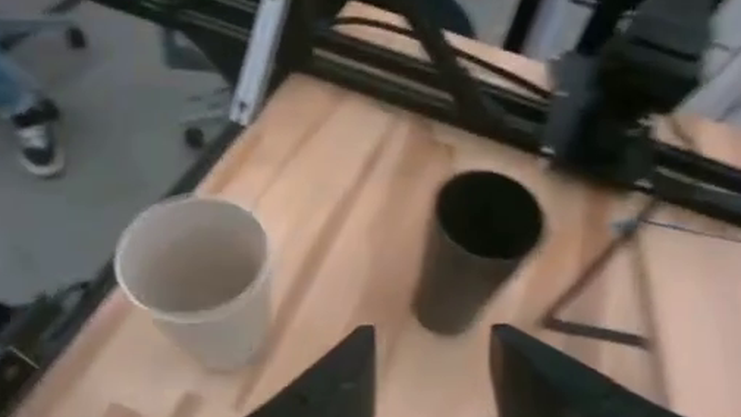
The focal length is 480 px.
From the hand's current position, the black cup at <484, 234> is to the right.
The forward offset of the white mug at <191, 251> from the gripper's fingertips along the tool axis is 20.6 centimetres.
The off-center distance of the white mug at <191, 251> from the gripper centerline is 14.3 centimetres to the left.
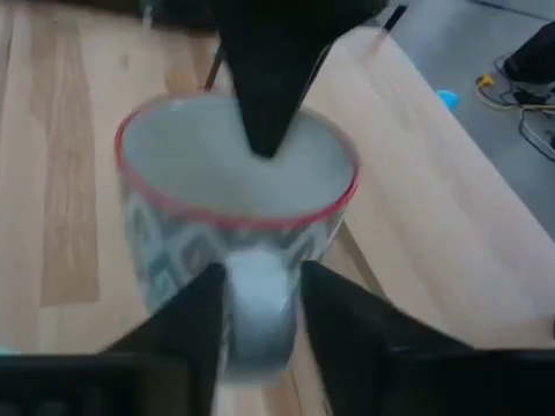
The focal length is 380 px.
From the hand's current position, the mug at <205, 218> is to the left.
